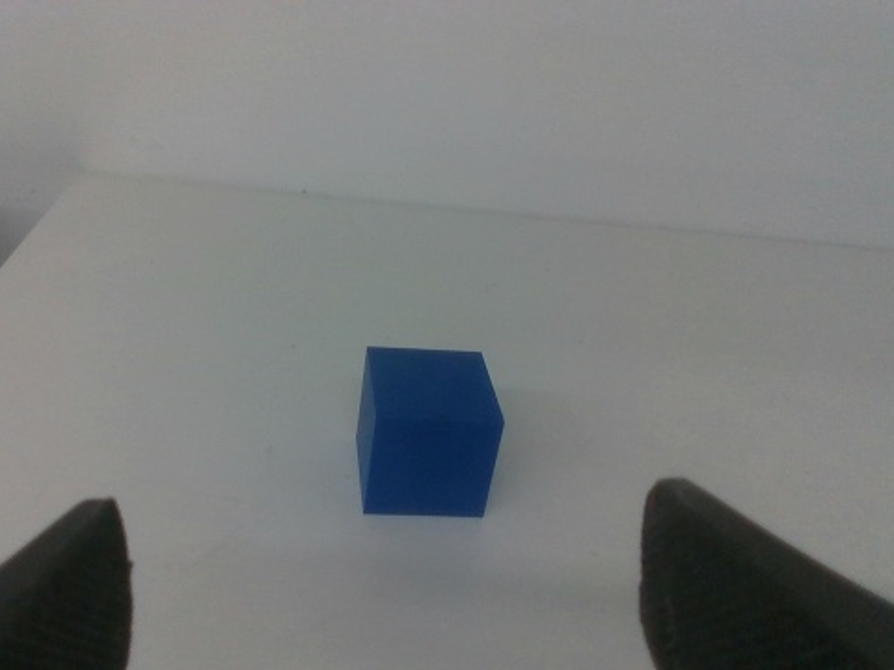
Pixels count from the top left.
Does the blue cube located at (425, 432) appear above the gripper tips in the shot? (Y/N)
Y
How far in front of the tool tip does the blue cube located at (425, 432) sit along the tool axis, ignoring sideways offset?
182 millimeters
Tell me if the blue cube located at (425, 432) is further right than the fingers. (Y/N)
Y
